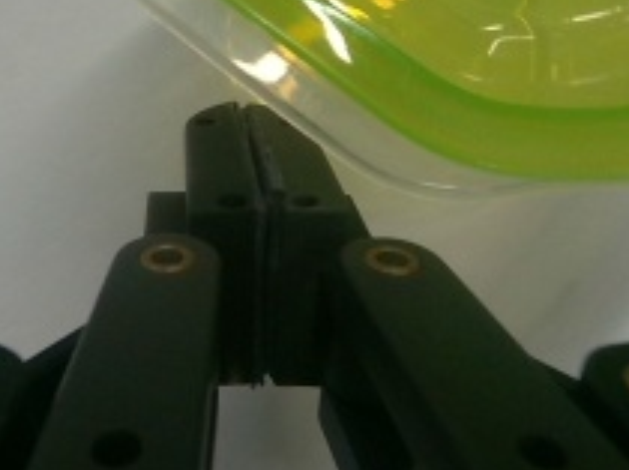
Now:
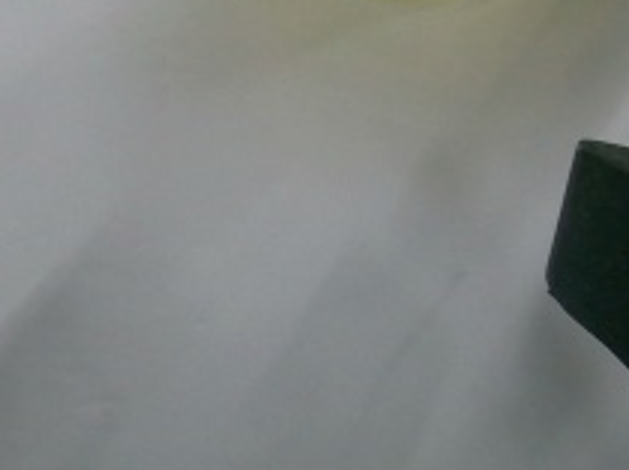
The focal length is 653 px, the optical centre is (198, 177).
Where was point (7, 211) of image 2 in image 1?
[134, 163]
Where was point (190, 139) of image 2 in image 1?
[319, 115]
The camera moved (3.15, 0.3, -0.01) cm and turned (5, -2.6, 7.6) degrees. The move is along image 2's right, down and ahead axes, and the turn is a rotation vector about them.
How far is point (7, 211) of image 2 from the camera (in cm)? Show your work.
In image 1: (134, 163)
Lens distortion: small
Corrected for the turn = (134, 163) rotated by (-5, 2.6, -7.6) degrees = (166, 226)
Parallax in x = 166 - 7 = 159 px
Pixels from centre = 166 - 198 = -32 px
Depth = (focal length * move right - pixels from centre * move ahead) / parallax = (653 * 3.15 - (-32) * (-0.01)) / 159 = (2056.95 - 0.32) / 159 = 2056.63 / 159 = 12.9 cm
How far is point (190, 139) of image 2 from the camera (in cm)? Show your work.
In image 1: (319, 115)
Lens distortion: small
Corrected for the turn = (319, 115) rotated by (-5, 2.6, -7.6) degrees = (344, 154)
Parallax in x = 344 - 190 = 154 px
Pixels from centre = 344 - 198 = 146 px
Depth = (focal length * move right - pixels from centre * move ahead) / parallax = (653 * 3.15 - 146 * (-0.01)) / 154 = (2056.95 - (-1.46)) / 154 = 2058.41 / 154 = 13.4 cm
